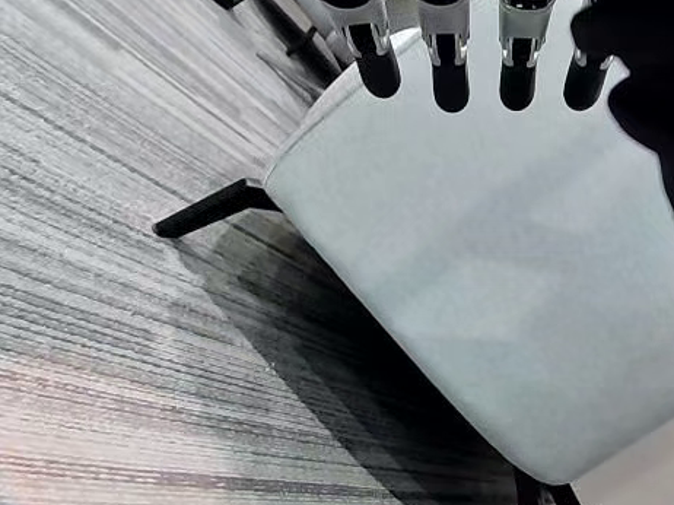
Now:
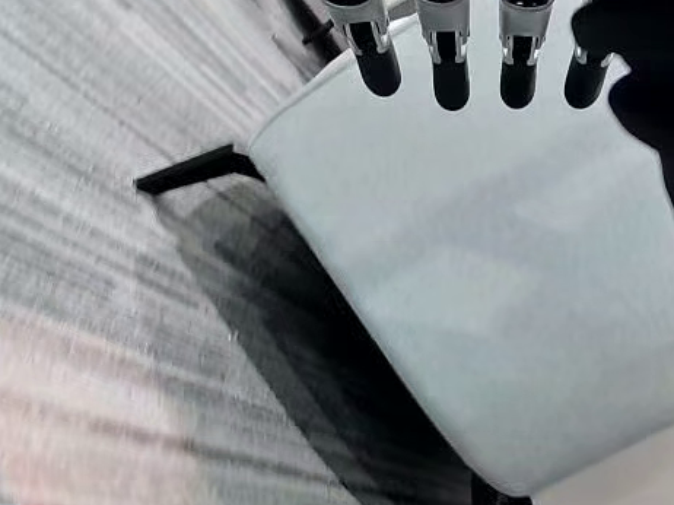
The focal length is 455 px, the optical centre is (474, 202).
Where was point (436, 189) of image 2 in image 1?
[453, 204]
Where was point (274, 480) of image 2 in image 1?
[331, 503]
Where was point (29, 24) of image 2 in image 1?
[27, 82]
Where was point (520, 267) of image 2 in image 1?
[542, 271]
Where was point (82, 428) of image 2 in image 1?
[149, 484]
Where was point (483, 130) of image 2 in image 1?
[491, 139]
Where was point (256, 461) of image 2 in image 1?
[311, 488]
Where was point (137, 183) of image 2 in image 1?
[157, 229]
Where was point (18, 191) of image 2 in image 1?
[47, 256]
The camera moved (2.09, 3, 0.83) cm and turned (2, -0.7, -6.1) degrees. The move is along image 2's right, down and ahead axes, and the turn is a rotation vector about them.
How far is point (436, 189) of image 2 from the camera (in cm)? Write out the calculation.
Match in image 1: (453, 204)
Lens distortion: small
Corrected for the turn = (453, 204) rotated by (-2, 0.7, 6.1) degrees = (458, 218)
Shift in y = 218 - 189 = 29 px
Pixels from centre = 218 - 202 = 16 px
Depth = (focal length * move down - pixels from centre * move ahead) / shift = (455 * 3 - 16 * 0.83) / 29 = (1365 - 13.28) / 29 = 1351.72 / 29 = 46.6 cm
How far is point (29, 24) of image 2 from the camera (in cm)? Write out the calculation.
Match in image 1: (27, 82)
Lens distortion: small
Corrected for the turn = (27, 82) rotated by (-2, 0.7, 6.1) degrees = (56, 55)
Shift in y = 55 - 24 = 31 px
Pixels from centre = 55 - 202 = -147 px
Depth = (focal length * move down - pixels from centre * move ahead) / shift = (455 * 3 - (-147) * 0.83) / 31 = (1365 - (-122.01)) / 31 = 1487.01 / 31 = 48.0 cm
